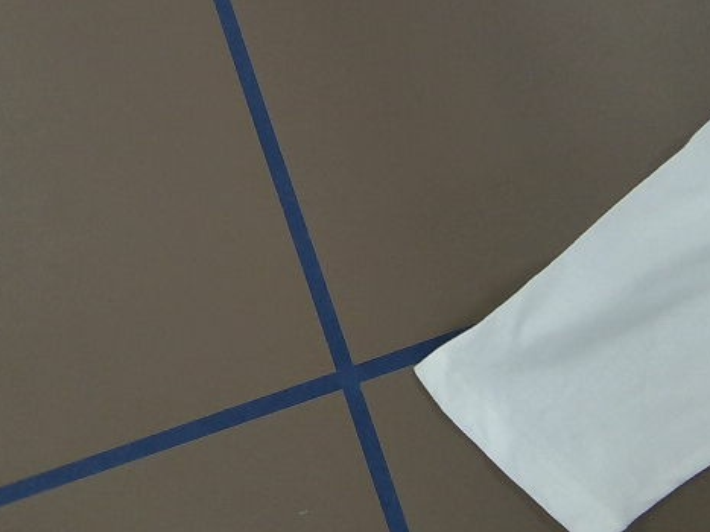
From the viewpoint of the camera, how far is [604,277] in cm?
39.2

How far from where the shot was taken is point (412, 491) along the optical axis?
0.382 m

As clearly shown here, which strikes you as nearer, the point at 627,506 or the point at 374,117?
the point at 627,506

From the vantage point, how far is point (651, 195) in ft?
1.309

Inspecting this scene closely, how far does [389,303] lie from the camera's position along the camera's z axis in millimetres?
398

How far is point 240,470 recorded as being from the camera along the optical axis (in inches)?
15.25

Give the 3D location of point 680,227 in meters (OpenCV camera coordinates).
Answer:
(0.179, -0.021, 0.395)

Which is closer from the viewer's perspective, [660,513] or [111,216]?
[660,513]

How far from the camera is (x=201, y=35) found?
42.7 centimetres

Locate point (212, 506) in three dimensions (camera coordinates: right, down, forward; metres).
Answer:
(-0.078, 0.131, 0.385)

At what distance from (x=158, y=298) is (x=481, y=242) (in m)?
0.187

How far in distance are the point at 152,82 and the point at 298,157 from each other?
4.03 inches

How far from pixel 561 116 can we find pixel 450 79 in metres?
0.067

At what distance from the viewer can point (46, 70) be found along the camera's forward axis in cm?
42.8

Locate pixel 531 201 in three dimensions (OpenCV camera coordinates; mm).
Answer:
(100, -37, 403)

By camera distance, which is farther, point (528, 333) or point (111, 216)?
point (111, 216)

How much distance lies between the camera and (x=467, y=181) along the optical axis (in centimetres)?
40.6

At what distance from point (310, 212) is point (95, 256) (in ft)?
0.424

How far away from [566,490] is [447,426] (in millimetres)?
68

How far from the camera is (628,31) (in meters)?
0.415

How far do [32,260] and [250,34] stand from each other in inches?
7.39
